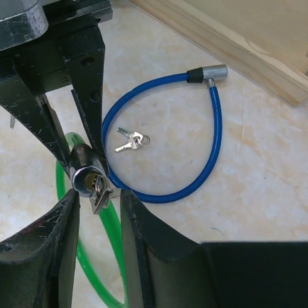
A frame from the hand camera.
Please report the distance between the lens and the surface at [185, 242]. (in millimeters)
82 mm

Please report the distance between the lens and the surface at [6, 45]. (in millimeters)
84 mm

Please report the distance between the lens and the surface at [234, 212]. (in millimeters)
419 mm

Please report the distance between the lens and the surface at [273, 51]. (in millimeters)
502 mm

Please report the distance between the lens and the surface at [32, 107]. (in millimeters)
153 mm

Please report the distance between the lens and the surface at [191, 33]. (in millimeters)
475 mm

